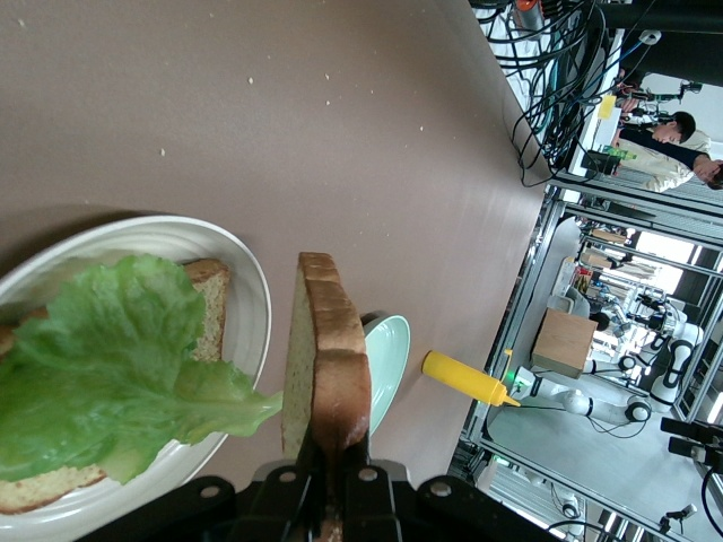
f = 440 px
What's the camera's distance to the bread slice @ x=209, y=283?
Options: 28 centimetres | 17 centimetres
28 centimetres
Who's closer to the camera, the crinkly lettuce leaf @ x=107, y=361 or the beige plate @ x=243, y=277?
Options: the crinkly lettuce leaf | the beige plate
the crinkly lettuce leaf
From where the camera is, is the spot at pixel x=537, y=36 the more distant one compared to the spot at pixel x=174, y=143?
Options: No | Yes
Yes
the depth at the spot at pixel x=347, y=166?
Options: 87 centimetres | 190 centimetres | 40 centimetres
40 centimetres
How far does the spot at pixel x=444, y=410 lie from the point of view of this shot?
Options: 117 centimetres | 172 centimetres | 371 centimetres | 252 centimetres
117 centimetres
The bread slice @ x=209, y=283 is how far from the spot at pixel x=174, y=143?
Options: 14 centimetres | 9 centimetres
9 centimetres
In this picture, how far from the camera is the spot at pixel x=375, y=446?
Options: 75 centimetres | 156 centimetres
75 centimetres
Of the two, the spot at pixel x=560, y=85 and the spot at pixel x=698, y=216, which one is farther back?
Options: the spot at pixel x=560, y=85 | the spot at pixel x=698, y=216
the spot at pixel x=698, y=216
